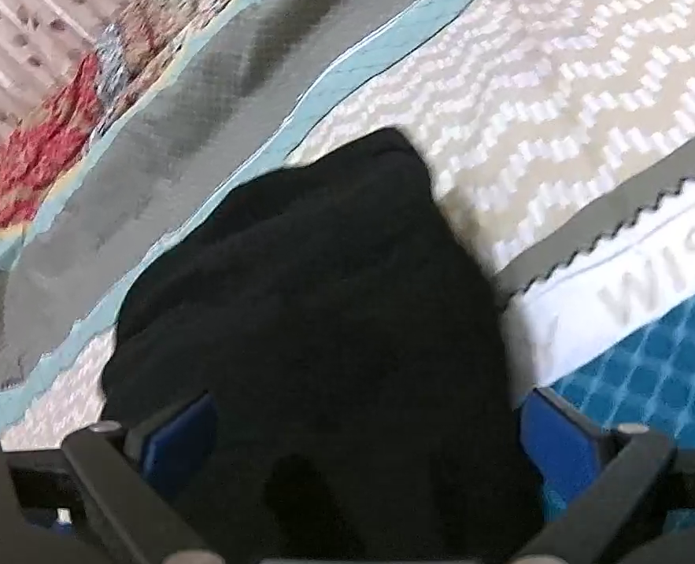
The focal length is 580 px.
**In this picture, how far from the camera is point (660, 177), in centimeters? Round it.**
around 19cm

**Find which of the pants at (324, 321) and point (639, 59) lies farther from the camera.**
point (639, 59)

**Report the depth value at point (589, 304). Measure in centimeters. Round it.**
around 19cm

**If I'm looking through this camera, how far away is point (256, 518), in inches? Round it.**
around 6in

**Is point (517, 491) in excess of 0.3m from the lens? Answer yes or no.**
no

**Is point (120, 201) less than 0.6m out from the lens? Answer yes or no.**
no

